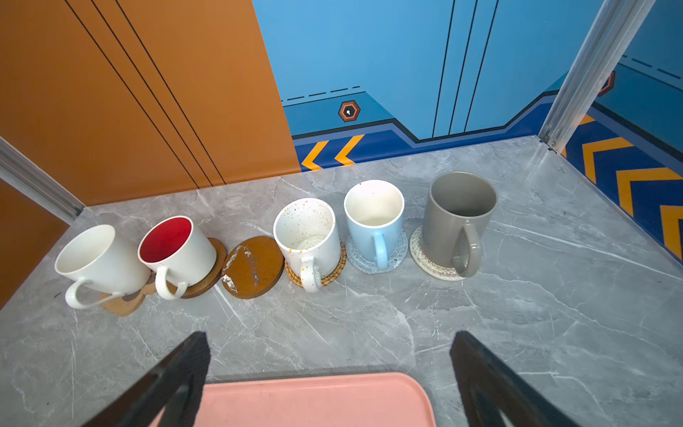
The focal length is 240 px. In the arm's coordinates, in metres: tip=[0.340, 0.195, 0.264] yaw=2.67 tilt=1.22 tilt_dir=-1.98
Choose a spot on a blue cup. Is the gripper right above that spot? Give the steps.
Blue cup: at (372, 218)
Where the gripper would land: (369, 409)
Offset right in the picture ≈ 0.034 m
Offset up in the picture ≈ 0.227 m
Picture right, in the arm's axes = (cos(yaw), sin(yaw)) = (cos(2.67), sin(2.67)) = (-0.891, 0.454)
Picture up, in the arm's axes = (-sin(yaw), cos(yaw)) = (-0.454, -0.891)
Move = offset right × picture right + offset up × picture up = 0.034 × (-0.891, 0.454) + 0.227 × (-0.454, -0.891) = (-0.133, -0.187) m
Target = tip + move = (0.340, 0.195) + (-0.133, -0.187) = (0.207, 0.008) m
Length of the move = √((-0.133)² + (-0.187)²) = 0.229 m
Lined up (within 0.02 m)? 0.229 ≥ 0.02, so no
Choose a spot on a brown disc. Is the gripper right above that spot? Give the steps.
Brown disc: at (220, 258)
Where the gripper would land: (369, 409)
Offset right in the picture ≈ -0.246 m
Offset up in the picture ≈ 0.208 m
Picture right, in the arm's axes = (cos(yaw), sin(yaw)) = (cos(2.67), sin(2.67)) = (-0.891, 0.454)
Picture up, in the arm's axes = (-sin(yaw), cos(yaw)) = (-0.454, -0.891)
Move = offset right × picture right + offset up × picture up = -0.246 × (-0.891, 0.454) + 0.208 × (-0.454, -0.891) = (0.125, -0.297) m
Target = tip + move = (0.340, 0.195) + (0.125, -0.297) = (0.465, -0.102) m
Length of the move = √(0.125² + (-0.297)²) = 0.322 m
Lined up (within 0.02 m)? 0.322 ≥ 0.02, so no
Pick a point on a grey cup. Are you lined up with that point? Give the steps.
Grey cup: at (458, 218)
Where the gripper would land: (369, 409)
Offset right in the picture ≈ 0.129 m
Offset up in the picture ≈ 0.156 m
Picture right, in the arm's axes = (cos(yaw), sin(yaw)) = (cos(2.67), sin(2.67)) = (-0.891, 0.454)
Picture up, in the arm's axes = (-sin(yaw), cos(yaw)) = (-0.454, -0.891)
Move = offset right × picture right + offset up × picture up = 0.129 × (-0.891, 0.454) + 0.156 × (-0.454, -0.891) = (-0.186, -0.080) m
Target = tip + move = (0.340, 0.195) + (-0.186, -0.080) = (0.154, 0.115) m
Length of the move = √((-0.186)² + (-0.080)²) = 0.202 m
Lined up (within 0.02 m)? 0.202 ≥ 0.02, so no
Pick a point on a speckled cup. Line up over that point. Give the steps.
Speckled cup: at (307, 236)
Where the gripper would land: (369, 409)
Offset right in the picture ≈ -0.084 m
Offset up in the picture ≈ 0.226 m
Picture right, in the arm's axes = (cos(yaw), sin(yaw)) = (cos(2.67), sin(2.67)) = (-0.891, 0.454)
Picture up, in the arm's axes = (-sin(yaw), cos(yaw)) = (-0.454, -0.891)
Move = offset right × picture right + offset up × picture up = -0.084 × (-0.891, 0.454) + 0.226 × (-0.454, -0.891) = (-0.028, -0.240) m
Target = tip + move = (0.340, 0.195) + (-0.028, -0.240) = (0.312, -0.045) m
Length of the move = √((-0.028)² + (-0.240)²) = 0.242 m
Lined up to begin with (within 0.02 m)? 0.242 ≥ 0.02, so no
